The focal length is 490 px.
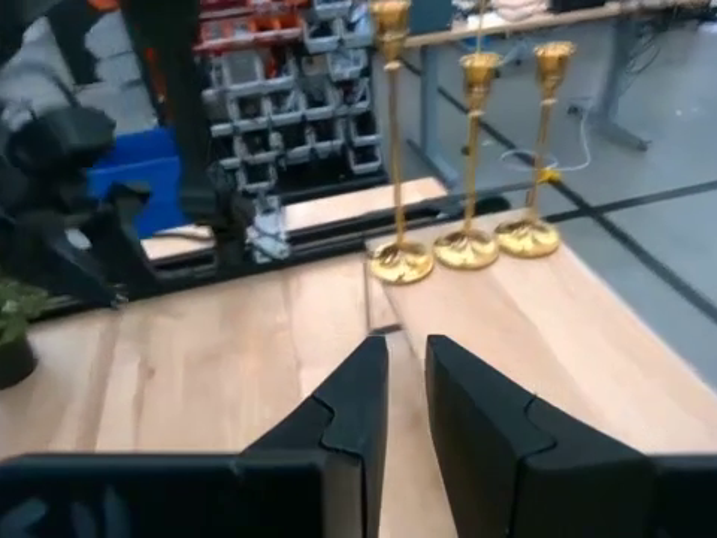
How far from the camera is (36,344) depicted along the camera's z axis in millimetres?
682

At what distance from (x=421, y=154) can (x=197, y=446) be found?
102.84 inches

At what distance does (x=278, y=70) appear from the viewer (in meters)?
2.270

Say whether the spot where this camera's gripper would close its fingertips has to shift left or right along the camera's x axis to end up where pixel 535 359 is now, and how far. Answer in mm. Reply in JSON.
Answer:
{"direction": "right", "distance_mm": 135}

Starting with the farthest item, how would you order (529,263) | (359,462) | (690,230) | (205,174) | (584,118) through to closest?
(584,118), (690,230), (205,174), (529,263), (359,462)

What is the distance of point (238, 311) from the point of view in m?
0.698

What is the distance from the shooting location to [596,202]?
2.428 meters

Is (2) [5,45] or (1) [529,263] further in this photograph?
(1) [529,263]

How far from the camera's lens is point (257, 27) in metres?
2.161

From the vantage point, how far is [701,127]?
2.969m

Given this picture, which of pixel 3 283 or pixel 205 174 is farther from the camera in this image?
pixel 205 174

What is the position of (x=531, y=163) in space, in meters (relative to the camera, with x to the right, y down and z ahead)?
(1.003, -0.611, 2.818)

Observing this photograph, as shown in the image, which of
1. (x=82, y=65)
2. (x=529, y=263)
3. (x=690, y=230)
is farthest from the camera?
(x=82, y=65)

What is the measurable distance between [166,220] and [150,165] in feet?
0.907

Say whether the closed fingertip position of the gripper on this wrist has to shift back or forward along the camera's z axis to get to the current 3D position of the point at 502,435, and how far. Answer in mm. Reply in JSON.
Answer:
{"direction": "back", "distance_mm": 47}

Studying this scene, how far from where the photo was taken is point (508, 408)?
0.230 ft

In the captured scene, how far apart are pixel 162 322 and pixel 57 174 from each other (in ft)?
1.218

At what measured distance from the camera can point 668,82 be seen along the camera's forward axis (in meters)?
3.566

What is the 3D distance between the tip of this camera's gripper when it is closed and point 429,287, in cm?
37.1

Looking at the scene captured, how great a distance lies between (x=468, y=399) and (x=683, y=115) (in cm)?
383.1

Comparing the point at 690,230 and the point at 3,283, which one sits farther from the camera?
the point at 690,230

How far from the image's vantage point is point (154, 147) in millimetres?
2493

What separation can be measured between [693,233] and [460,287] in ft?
7.224

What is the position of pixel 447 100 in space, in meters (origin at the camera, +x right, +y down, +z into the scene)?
(0.675, -1.273, 3.684)

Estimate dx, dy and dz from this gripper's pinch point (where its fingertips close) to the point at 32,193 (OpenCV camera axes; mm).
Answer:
(-239, -72, 228)

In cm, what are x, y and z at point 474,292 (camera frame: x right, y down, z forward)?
(11.1, 2.2, 46.6)

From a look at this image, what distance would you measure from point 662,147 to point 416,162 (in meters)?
1.433
